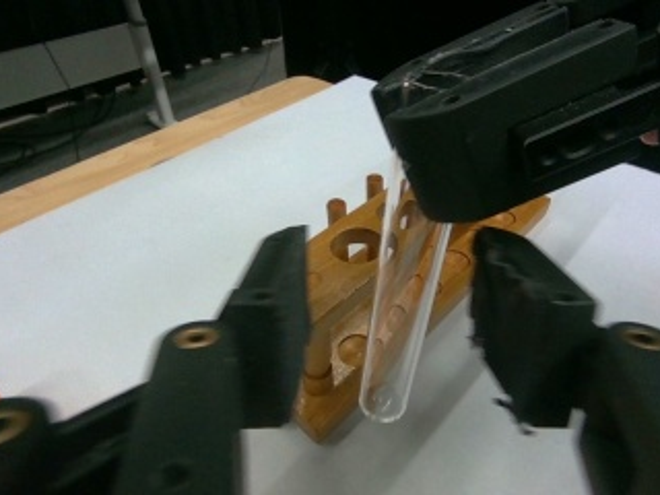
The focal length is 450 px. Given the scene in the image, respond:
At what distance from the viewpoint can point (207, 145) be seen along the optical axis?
430 millimetres

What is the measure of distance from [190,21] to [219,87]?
1.170ft

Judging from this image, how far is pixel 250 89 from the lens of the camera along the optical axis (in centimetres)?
205.7

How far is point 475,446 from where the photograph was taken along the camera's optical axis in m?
0.206

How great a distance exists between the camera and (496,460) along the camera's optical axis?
20.0 centimetres

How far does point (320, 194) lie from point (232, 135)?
5.49 inches

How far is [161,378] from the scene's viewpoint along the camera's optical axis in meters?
0.065

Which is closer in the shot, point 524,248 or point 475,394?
point 524,248

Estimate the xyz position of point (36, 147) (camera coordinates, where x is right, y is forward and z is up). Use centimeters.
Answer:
(-110.4, 172.9, 37.7)

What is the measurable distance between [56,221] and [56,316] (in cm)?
10.4

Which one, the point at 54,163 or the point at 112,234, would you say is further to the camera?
the point at 54,163

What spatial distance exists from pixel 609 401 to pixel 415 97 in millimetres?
66

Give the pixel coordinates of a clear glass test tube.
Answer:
(399,310)

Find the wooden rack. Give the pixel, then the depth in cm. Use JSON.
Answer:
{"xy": [339, 287], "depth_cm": 16.9}

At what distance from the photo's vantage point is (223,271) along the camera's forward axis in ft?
0.991

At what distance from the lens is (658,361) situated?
6.1 centimetres

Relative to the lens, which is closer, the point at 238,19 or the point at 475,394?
the point at 475,394

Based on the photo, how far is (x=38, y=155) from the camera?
5.534 ft

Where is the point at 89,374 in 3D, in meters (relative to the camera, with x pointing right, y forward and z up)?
(-0.129, 0.247, -0.069)
